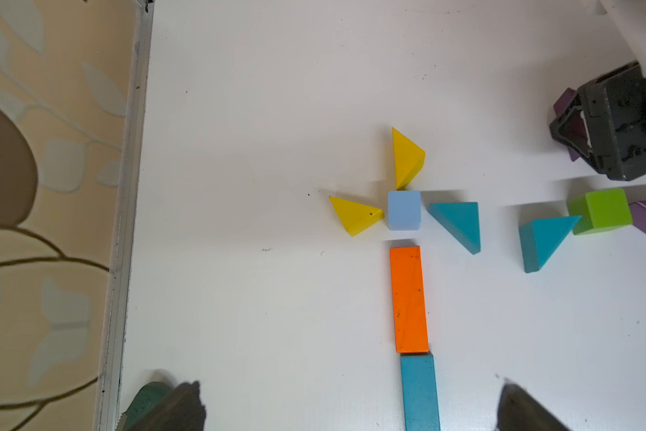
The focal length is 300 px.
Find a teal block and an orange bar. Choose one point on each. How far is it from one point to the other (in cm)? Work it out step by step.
Teal block: at (417, 365), depth ≈ 26.5 cm
Orange bar: at (408, 292), depth ≈ 27.8 cm
Difference in the image plane ≈ 5.8 cm
Depth difference = 27.8 - 26.5 = 1.3 cm
Distance = √(difference in the image plane² + depth difference²) = √(5.8² + 1.3²) = 5.9 cm
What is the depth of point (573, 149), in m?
0.276
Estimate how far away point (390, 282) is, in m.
0.295
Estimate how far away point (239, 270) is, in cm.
32.5
